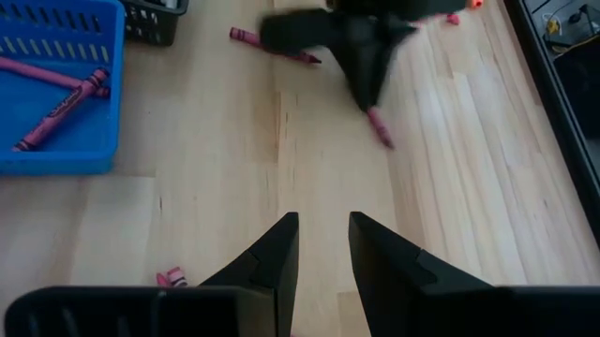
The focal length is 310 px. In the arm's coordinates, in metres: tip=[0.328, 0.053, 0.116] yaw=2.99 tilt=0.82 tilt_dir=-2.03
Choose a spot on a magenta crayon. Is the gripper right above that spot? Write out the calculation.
Magenta crayon: pixel (86, 89)
Spot straight below the gripper: (258, 261)
Gap right in the image ≈ -0.134 m
Gap up in the image ≈ 0.111 m
Image right, in the arm's axes = (cos(yaw), sin(yaw)) = (cos(2.99), sin(2.99)) = (-0.989, 0.151)
Image up, in the arm's axes = (-sin(yaw), cos(yaw)) = (-0.151, -0.989)
Move = gap right × image right + gap up × image up = -0.134 × (-0.989, 0.151) + 0.111 × (-0.151, -0.989) = (0.116, -0.130) m
Goal = tip + move = (0.328, 0.053) + (0.116, -0.130) = (0.444, -0.077) m
Length of the move = √(0.116² + (-0.130)²) = 0.174 m
Lined up (within 0.02 m)? 0.174 ≥ 0.02, so no
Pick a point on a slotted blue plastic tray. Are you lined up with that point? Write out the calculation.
Slotted blue plastic tray: pixel (61, 34)
Spot straight below the gripper: (258, 261)
Gap right in the image ≈ -0.152 m
Gap up in the image ≈ 0.141 m
Image right, in the arm's axes = (cos(yaw), sin(yaw)) = (cos(2.99), sin(2.99)) = (-0.989, 0.151)
Image up, in the arm's axes = (-sin(yaw), cos(yaw)) = (-0.151, -0.989)
Move = gap right × image right + gap up × image up = -0.152 × (-0.989, 0.151) + 0.141 × (-0.151, -0.989) = (0.129, -0.162) m
Goal = tip + move = (0.328, 0.053) + (0.129, -0.162) = (0.457, -0.109) m
Length of the move = √(0.129² + (-0.162)²) = 0.207 m
Lined up (within 0.02 m)? 0.207 ≥ 0.02, so no
